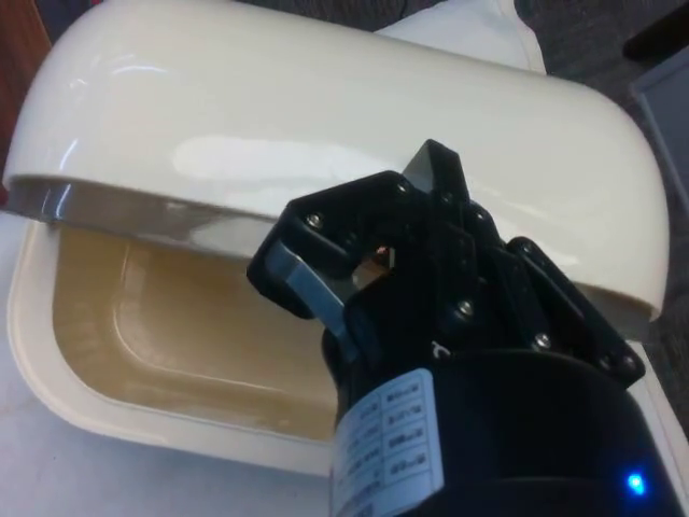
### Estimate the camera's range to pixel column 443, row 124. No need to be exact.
0.29 m

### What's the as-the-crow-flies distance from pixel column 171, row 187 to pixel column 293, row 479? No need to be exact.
0.32 m

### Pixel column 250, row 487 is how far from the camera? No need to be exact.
0.51 m

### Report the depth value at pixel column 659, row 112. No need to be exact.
1.43 m

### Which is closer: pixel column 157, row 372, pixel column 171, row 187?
Pixel column 171, row 187

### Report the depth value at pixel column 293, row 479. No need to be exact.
0.51 m

